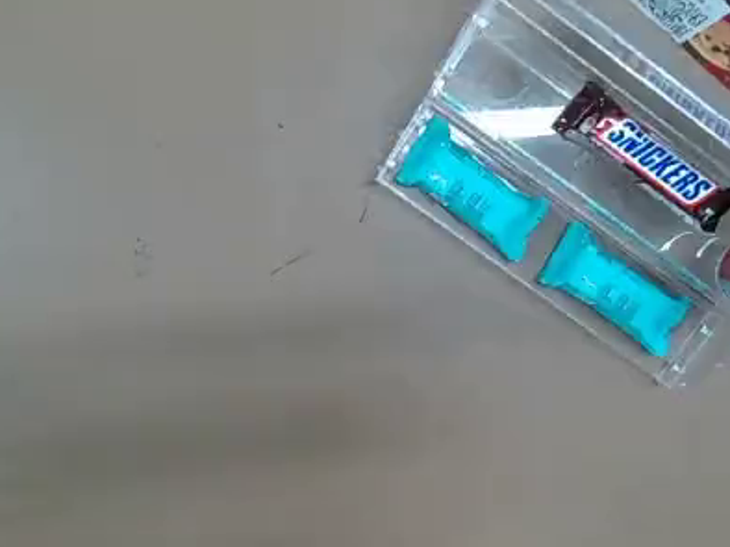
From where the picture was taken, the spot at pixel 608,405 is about sixty-two centimetres away.
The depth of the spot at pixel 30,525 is sixty-six centimetres.
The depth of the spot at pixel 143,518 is sixty-five centimetres.
